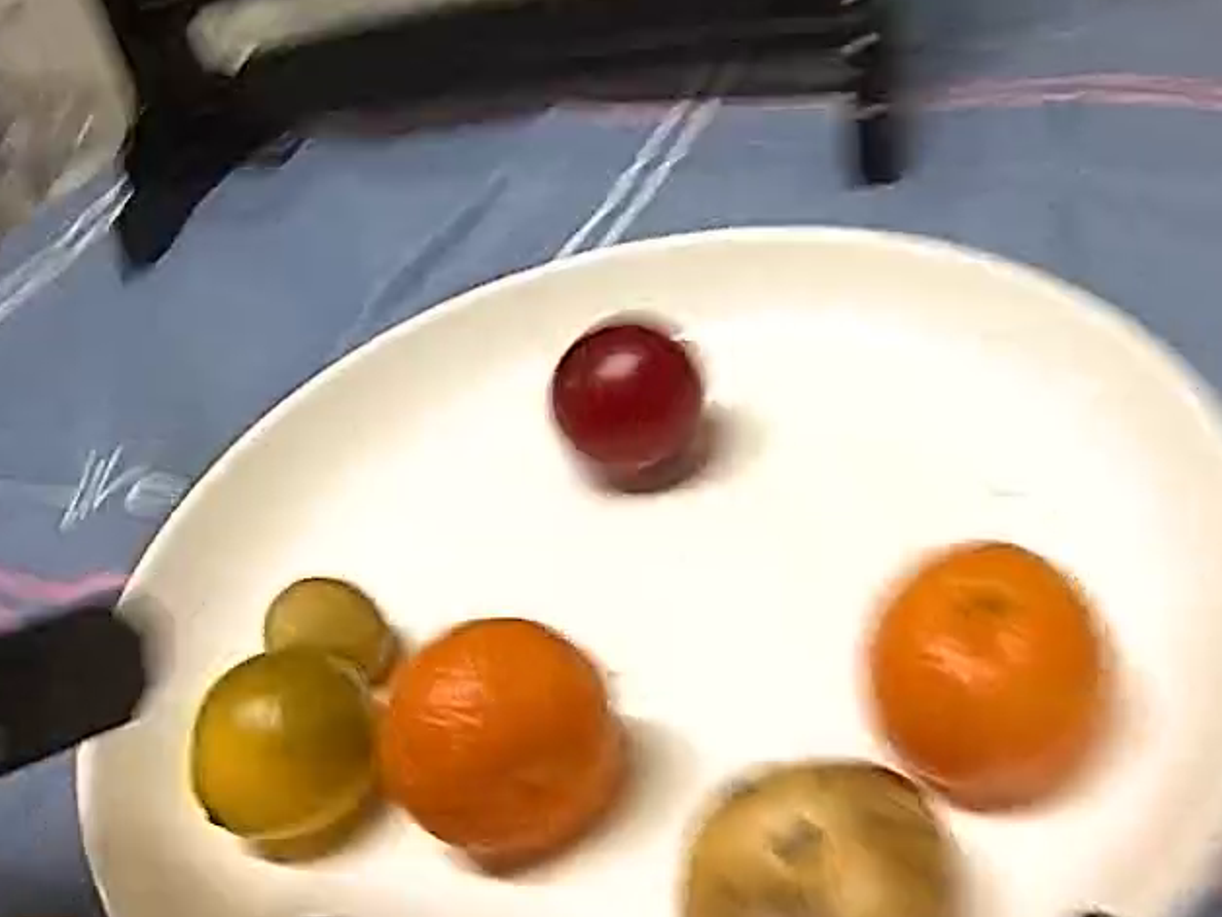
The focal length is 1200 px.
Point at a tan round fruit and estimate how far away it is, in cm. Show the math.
Position in the image: (824, 875)
Opposite edges: (682, 898), (956, 898)
Size in pixels = 956 - 682 = 274 px
Physical size ≈ 4.3 cm
Depth = focal length × physical size / size in pixels = 1200 × 4.3 / 274 = 18.8 cm
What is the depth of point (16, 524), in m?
0.352
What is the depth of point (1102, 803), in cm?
20.8
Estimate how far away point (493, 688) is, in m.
0.205
